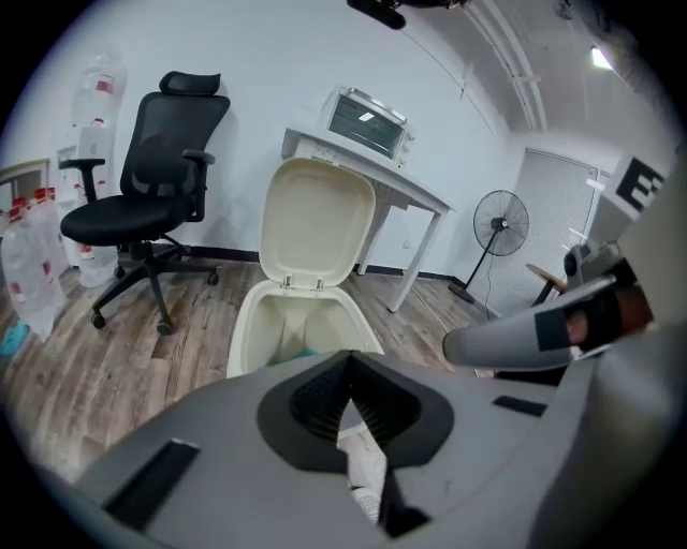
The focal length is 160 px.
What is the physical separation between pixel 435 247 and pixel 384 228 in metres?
0.81

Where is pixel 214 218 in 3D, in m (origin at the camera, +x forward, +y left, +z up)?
(0.808, 0.825, 0.346)

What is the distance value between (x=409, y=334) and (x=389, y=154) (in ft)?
3.15

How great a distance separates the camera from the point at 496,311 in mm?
1715

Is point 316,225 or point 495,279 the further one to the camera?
point 495,279

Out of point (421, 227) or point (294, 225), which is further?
point (421, 227)

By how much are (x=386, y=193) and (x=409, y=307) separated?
841 mm

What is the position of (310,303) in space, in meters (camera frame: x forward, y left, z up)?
(0.355, 0.083, -0.068)

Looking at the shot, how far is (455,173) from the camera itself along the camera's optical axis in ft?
4.33

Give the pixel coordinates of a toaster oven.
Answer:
(369,122)

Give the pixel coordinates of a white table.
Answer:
(371, 178)

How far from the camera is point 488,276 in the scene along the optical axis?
1.83m

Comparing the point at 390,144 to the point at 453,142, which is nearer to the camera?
the point at 390,144

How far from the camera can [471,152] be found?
49.33 inches

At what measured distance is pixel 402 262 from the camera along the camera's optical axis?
1653mm

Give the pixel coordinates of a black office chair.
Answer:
(161, 192)

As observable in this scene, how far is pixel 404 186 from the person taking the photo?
59.6 centimetres

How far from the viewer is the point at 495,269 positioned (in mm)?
1769

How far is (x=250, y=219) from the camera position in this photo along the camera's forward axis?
912 millimetres

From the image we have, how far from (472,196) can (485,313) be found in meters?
1.46
